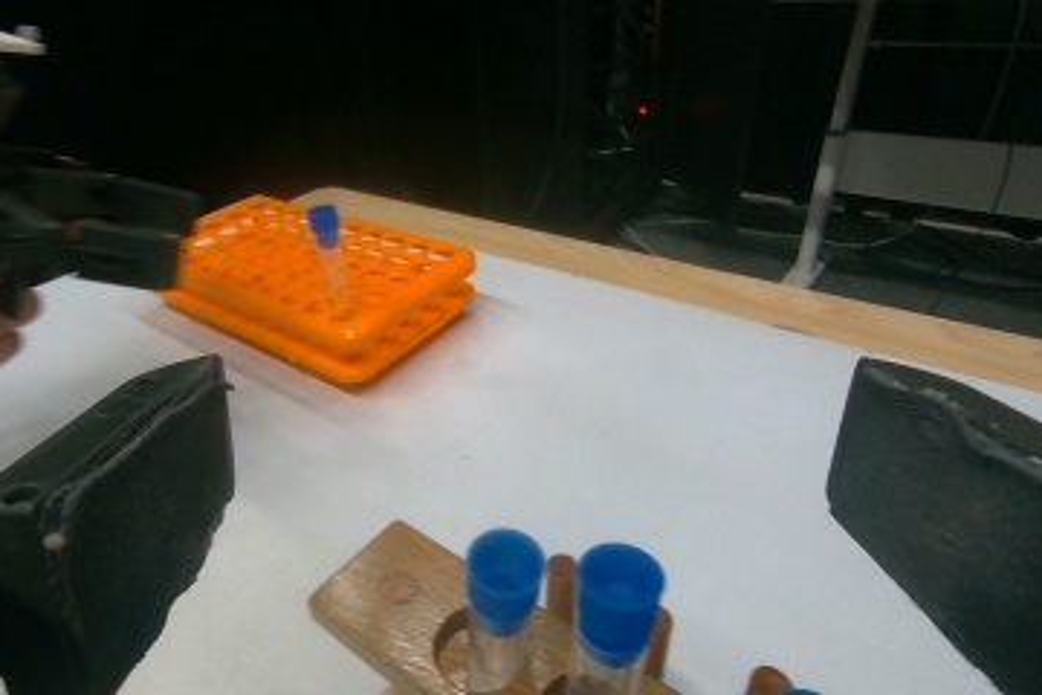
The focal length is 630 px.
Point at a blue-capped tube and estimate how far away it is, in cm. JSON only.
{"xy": [505, 554], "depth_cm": 13.1}
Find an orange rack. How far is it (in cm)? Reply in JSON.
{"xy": [250, 291], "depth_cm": 40.5}
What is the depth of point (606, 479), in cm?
30.7
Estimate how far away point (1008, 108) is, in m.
1.470
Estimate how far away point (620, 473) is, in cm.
31.0
